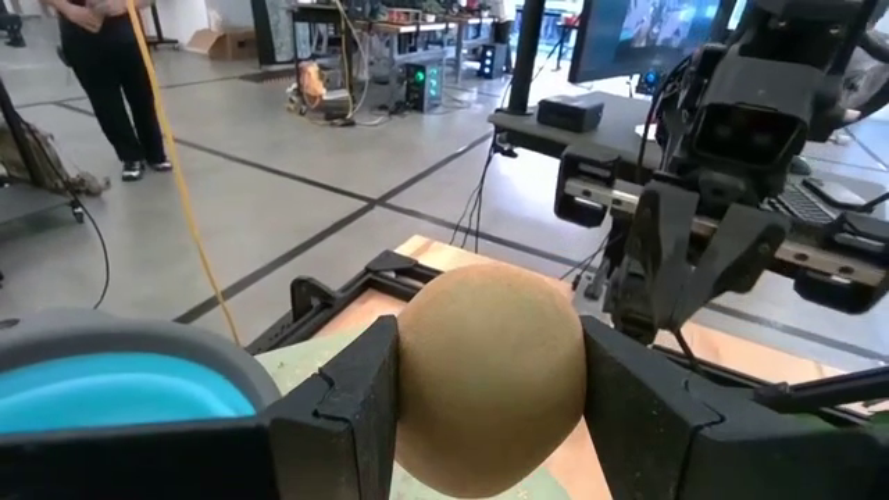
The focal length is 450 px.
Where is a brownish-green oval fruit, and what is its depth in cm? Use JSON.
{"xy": [492, 359], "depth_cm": 8.6}
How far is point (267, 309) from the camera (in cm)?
194.0
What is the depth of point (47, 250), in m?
2.166
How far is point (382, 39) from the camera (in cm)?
462.7
